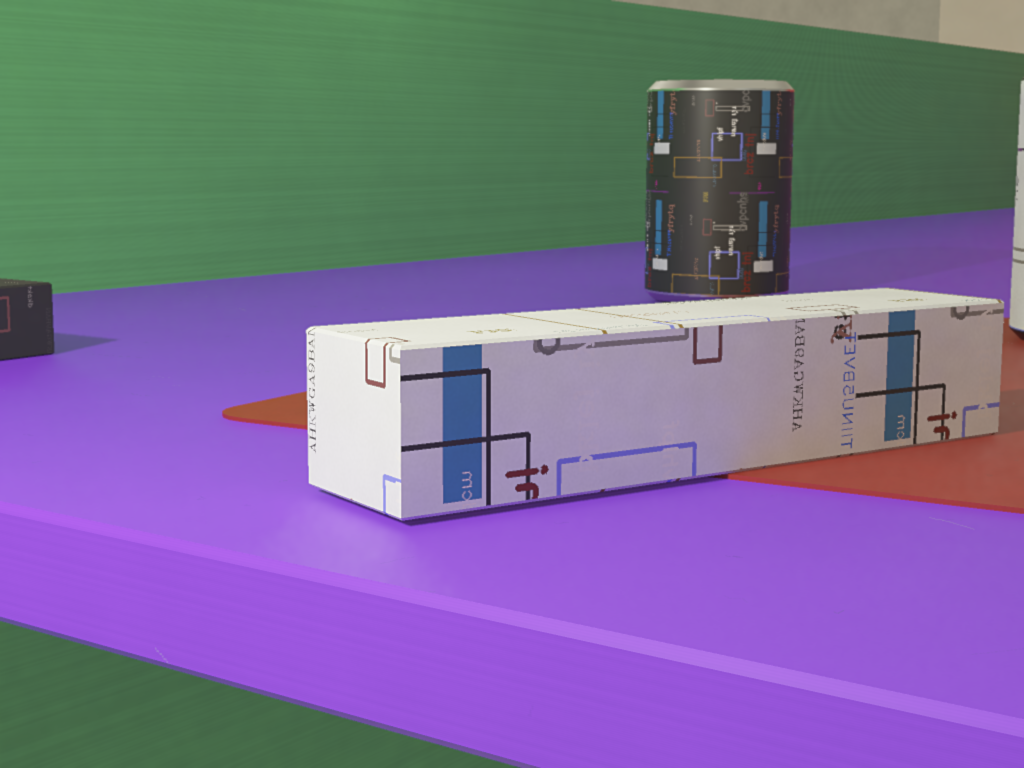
Which is farther from the spot the photo was taken from, the can near (718,189) or the spot at pixel (333,396)? Answer: The can near (718,189)
Estimate the real-world distance between the can near (718,189) and the box near (640,394). (in centimetres) Answer: Approx. 43.7 cm
Now determine: the spot at pixel (4,575) or the spot at pixel (250,105), which is farther from the camera? Answer: The spot at pixel (250,105)
